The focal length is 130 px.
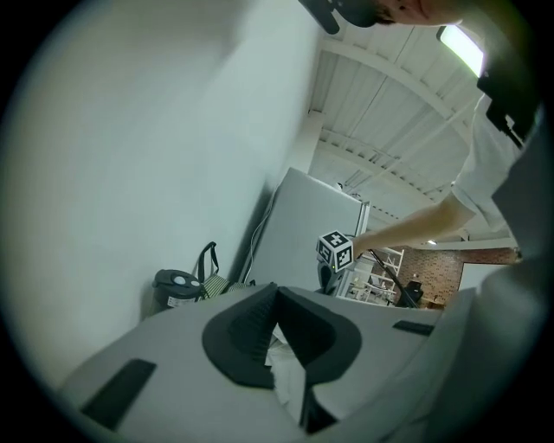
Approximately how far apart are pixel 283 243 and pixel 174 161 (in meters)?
0.571

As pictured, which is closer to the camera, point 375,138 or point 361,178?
point 375,138

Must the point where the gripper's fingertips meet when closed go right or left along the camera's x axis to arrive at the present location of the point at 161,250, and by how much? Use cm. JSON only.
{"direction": "left", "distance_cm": 23.1}

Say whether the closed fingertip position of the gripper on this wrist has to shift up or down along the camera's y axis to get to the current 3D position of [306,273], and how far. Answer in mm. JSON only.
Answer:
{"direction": "down", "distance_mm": 248}

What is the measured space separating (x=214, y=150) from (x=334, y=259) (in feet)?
1.150

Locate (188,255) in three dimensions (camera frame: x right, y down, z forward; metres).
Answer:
(-0.223, 0.099, 0.291)

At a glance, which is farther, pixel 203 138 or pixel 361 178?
pixel 361 178

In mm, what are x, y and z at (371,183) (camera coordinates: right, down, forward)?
(2284, -795, 2632)

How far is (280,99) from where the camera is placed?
19.13 inches

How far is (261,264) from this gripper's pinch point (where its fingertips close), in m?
0.558

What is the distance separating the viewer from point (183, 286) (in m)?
0.163

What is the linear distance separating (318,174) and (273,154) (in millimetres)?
2924

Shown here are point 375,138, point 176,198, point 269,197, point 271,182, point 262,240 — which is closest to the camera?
point 176,198

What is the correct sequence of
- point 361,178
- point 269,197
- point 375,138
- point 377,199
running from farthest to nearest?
point 377,199, point 361,178, point 375,138, point 269,197

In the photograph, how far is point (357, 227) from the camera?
708mm

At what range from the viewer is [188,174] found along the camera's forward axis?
0.714 feet

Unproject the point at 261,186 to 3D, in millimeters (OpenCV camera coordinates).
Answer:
(-80, -181, 750)

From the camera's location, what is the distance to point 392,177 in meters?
2.006

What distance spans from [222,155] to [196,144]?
9.6 cm

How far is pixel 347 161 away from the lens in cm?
213.2

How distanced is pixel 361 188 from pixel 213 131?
3.681 meters

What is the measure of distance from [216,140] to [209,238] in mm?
274

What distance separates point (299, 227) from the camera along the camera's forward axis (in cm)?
67.3

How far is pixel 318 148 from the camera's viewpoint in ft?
7.089

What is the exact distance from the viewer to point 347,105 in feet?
4.238

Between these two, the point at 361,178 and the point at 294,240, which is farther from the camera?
the point at 361,178

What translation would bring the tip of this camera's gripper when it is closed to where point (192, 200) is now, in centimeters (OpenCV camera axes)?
(-18.8, -9.0, 14.5)
